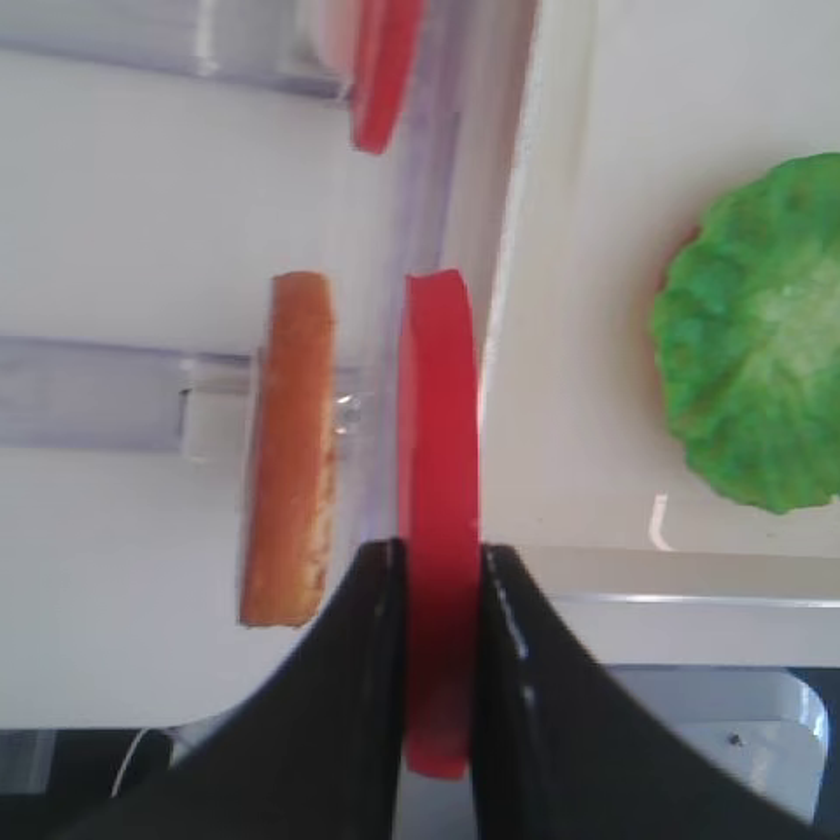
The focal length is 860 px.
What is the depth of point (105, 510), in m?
0.277
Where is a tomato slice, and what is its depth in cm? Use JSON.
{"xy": [440, 527], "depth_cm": 10.0}
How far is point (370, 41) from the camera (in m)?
0.210
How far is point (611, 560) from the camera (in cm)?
31.5
